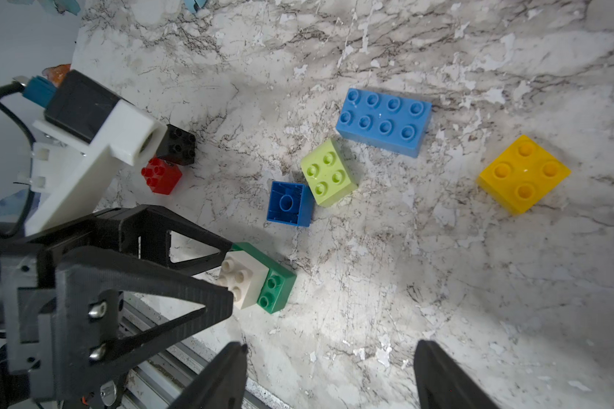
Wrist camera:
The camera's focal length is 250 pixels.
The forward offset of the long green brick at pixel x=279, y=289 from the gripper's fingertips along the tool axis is 0.093 m.
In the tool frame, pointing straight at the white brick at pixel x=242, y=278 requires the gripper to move down.
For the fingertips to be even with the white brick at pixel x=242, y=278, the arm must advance 0.091 m.
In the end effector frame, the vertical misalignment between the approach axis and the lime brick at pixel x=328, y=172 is 0.031 m up.
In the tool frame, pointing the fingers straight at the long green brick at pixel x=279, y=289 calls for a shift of 0.038 m to the left and 0.051 m down.
